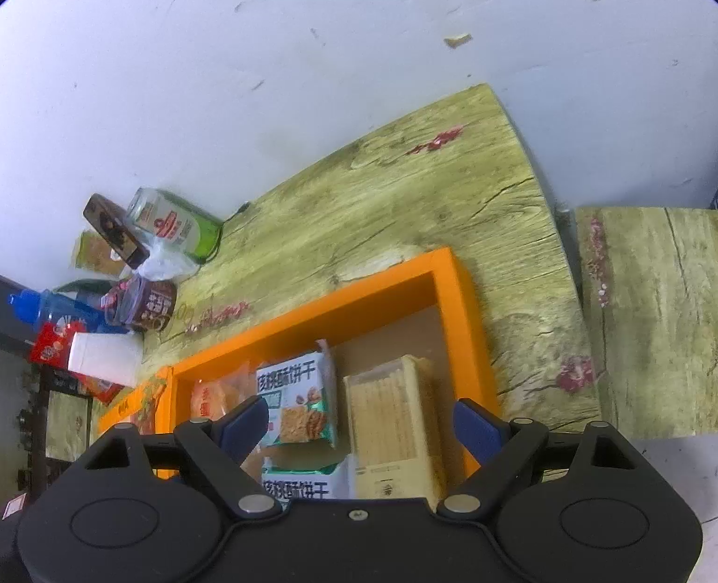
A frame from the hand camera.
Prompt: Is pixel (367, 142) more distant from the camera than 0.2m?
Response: Yes

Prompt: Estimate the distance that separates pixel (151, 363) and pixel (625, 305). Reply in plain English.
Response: The segment joining pixel (151, 363) and pixel (625, 305) has a length of 0.844m.

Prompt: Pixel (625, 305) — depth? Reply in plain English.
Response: The estimated depth of pixel (625, 305) from the camera is 0.437m.

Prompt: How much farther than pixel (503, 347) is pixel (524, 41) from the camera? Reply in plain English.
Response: Pixel (524, 41) sits deeper in the scene than pixel (503, 347), by 0.047m.

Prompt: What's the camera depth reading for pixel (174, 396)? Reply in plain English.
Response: In camera coordinates, pixel (174, 396) has a depth of 0.389m.

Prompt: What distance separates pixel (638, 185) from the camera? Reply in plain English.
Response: The range from the camera to pixel (638, 185) is 0.454m.

